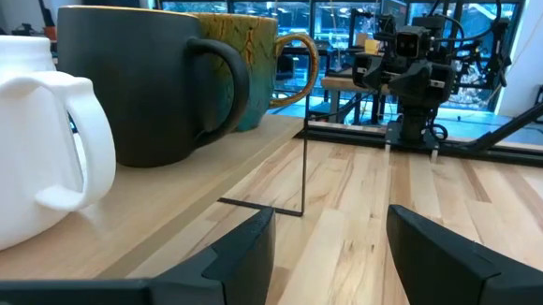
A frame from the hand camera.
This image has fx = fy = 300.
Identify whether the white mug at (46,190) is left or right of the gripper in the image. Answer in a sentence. To line up with the white mug at (46,190), the gripper must shift left.
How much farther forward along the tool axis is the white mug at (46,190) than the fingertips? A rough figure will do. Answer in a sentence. The forward distance from the fingertips along the approach axis to the white mug at (46,190) is 3 centimetres.
